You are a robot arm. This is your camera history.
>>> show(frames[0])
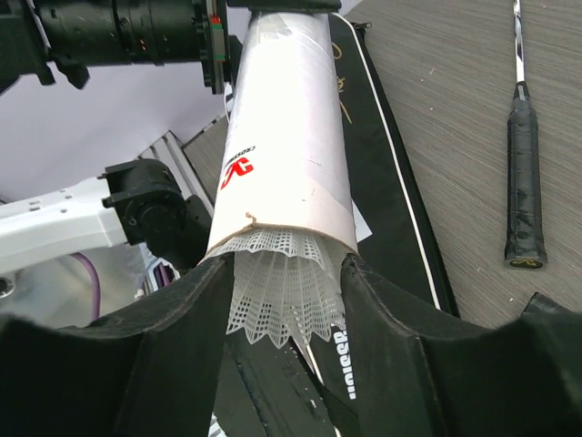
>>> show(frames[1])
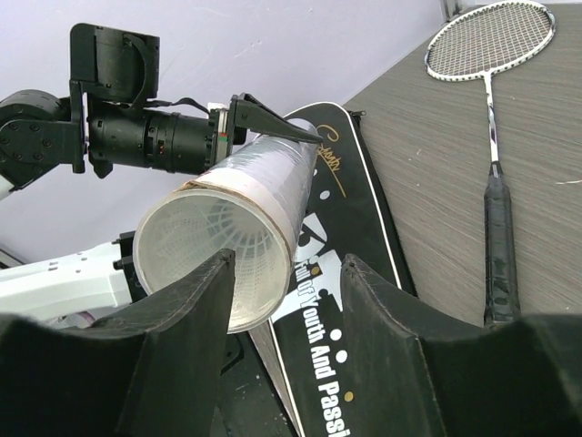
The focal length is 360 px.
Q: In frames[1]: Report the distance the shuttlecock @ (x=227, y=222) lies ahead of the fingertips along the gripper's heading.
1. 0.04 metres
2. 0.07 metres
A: 1.
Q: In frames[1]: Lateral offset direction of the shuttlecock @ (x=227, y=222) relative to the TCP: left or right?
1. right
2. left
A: 2.
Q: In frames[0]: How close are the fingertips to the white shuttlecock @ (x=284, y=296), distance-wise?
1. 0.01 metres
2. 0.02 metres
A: 2.
